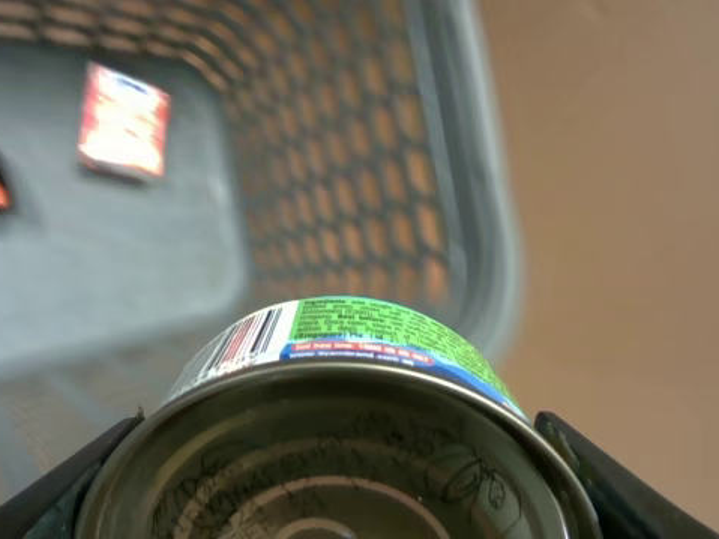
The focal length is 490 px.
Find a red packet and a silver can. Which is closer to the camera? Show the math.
Red packet: at (126, 105), depth ≈ 36.6 cm
Silver can: at (336, 428), depth ≈ 6.6 cm
Comparison: 6.6 < 36.6
Closer to the camera: silver can
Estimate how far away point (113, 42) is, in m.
0.371
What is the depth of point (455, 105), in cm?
28.8
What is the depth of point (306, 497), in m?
0.071
